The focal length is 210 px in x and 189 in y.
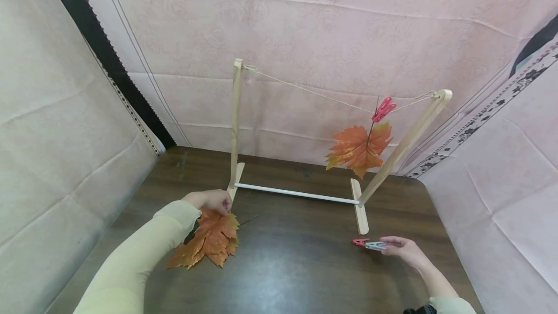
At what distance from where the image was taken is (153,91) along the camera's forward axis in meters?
0.562

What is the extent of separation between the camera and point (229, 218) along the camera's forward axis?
55.7 centimetres

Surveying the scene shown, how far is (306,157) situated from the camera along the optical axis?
0.771 m

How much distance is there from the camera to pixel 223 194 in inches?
21.02

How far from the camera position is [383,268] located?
1.832ft

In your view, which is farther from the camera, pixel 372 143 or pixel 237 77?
pixel 372 143

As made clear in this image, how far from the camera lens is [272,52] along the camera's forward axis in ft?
1.542

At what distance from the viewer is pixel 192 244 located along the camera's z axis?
20.85 inches

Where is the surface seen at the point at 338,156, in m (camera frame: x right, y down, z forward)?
(0.137, -0.002, 0.493)

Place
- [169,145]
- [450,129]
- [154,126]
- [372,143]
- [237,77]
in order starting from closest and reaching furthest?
[237,77] < [372,143] < [450,129] < [154,126] < [169,145]

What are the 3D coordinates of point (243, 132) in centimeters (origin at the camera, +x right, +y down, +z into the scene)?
(-12.7, -9.4, 70.7)

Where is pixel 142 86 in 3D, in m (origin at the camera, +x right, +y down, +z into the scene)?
(-0.368, -0.209, 0.552)

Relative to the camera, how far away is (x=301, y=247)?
0.577 metres

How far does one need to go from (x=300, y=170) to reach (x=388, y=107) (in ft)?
1.486

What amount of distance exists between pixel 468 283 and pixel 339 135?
0.597 m

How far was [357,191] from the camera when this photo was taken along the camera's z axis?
71.9 cm

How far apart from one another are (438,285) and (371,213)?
0.929ft

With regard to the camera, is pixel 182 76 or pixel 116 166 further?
pixel 116 166

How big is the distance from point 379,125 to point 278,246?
430mm

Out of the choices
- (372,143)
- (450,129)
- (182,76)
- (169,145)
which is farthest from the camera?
(169,145)

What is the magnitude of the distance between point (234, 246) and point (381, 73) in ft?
1.985

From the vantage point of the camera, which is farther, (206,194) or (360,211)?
(360,211)

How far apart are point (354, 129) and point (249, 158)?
1.462 ft
